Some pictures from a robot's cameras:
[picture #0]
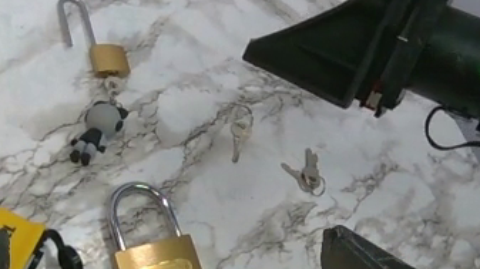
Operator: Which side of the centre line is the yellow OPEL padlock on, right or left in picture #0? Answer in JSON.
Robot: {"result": "left"}
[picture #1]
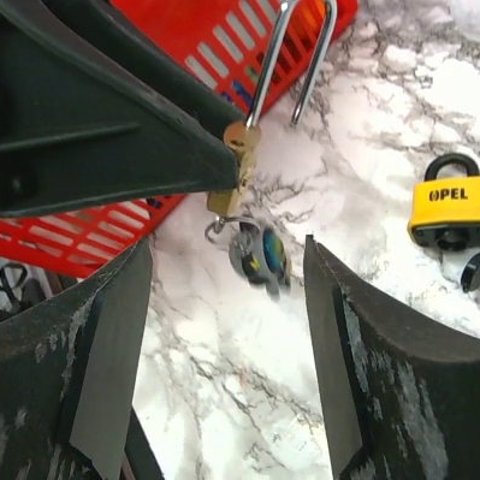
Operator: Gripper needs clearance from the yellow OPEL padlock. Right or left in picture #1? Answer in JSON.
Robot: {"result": "left"}
